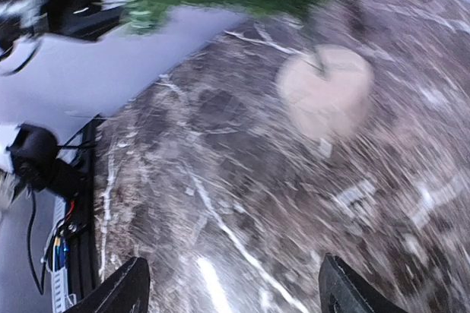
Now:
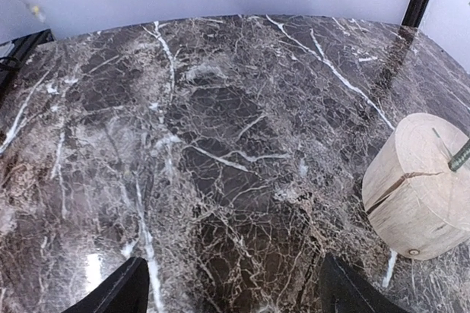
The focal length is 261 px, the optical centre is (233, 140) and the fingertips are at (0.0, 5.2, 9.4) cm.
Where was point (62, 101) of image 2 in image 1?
[133, 147]
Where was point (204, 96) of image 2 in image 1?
[206, 105]
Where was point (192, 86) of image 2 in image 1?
[199, 104]
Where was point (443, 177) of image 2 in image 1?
[317, 89]
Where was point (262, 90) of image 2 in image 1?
[235, 85]
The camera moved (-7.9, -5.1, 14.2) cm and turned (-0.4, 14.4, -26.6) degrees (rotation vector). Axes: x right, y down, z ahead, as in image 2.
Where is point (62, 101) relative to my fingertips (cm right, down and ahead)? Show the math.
Match in image 1: (133, 147)
Lens distortion: too large to triangulate
Estimated depth ≈ 21.7 cm
Right of the camera ≈ -16.8 cm
Down from the camera ≈ -3.8 cm
Offset = (right, down, depth) - fingertips = (-16.8, -3.8, 21.7) - (0.0, 5.2, 9.4) = (-16.8, -9.0, 12.3) cm
Would closing now pinch that exact spot? no
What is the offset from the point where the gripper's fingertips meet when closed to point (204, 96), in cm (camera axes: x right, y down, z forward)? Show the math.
Match in image 1: (206, 105)
Lens distortion: small
Without the rotation = (206, 105) rotated by (0.4, -14.4, 26.6) degrees = (159, 77)
Shift in x = 159 - 204 = -45 px
Pixels from centre = 159 - 233 = -74 px
Depth = (focal length × move right - pixels from centre × move ahead) / shift = (261 × (-7.9) - (-74) × 14.2) / (-45) = (-2061.9 - (-1050.8)) / (-45) = -1011.1 / (-45) = 22.5 cm
Right of the camera = (x - centre x) × depth / focal length = (204 - 233) × 22.5 / 261 = -2.5 cm
Down from the camera = (y - centre y) × depth / focal length = (96 - 140) × 22.5 / 261 = -3.8 cm
Offset = (right, down, depth) - fingertips = (-2.5, -3.8, 22.5) - (0.0, 5.2, 9.4) = (-2.5, -9.0, 13.1) cm
Would closing now pinch that exact spot? no
